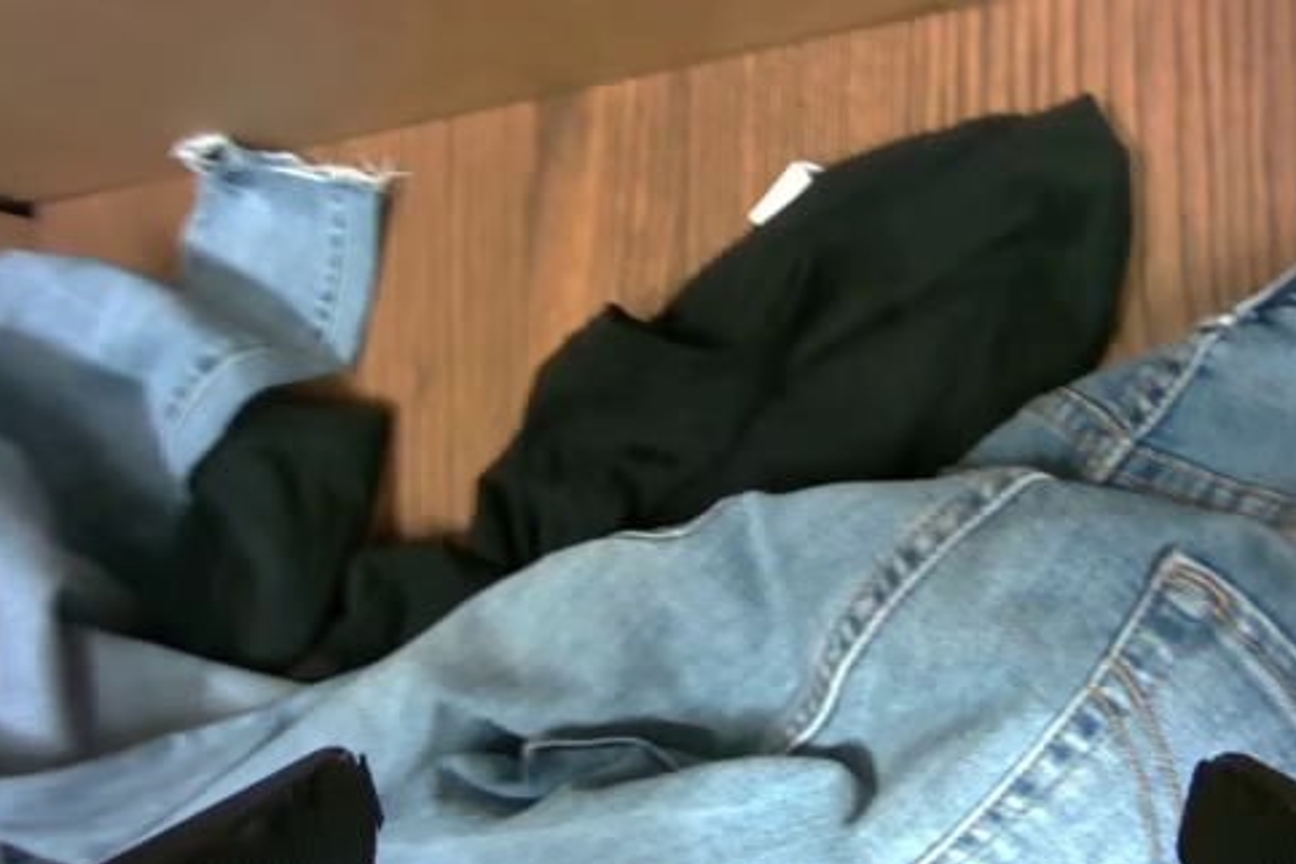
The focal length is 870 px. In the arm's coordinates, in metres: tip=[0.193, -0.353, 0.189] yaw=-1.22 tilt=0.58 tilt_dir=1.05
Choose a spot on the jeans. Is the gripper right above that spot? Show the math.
Jeans: at (806, 733)
Spot straight below the gripper: (983, 626)
Gap right in the picture ≈ -0.054 m
Gap up in the picture ≈ -0.038 m
Picture right, in the arm's axes = (cos(yaw), sin(yaw)) = (cos(-1.22), sin(-1.22)) = (0.344, -0.939)
Picture up, in the arm's axes = (-sin(yaw), cos(yaw)) = (0.939, 0.344)
Move = gap right * picture right + gap up * picture up = -0.054 * (0.344, -0.939) + (-0.038) * (0.939, 0.344) = (-0.054, 0.038) m
Goal = tip + move = (0.193, -0.353) + (-0.054, 0.038) = (0.139, -0.315) m
Length of the move = sqrt((-0.054)^2 + 0.038^2) = 0.066 m
Lined up (within 0.02 m)? 0.066 >= 0.02, so no
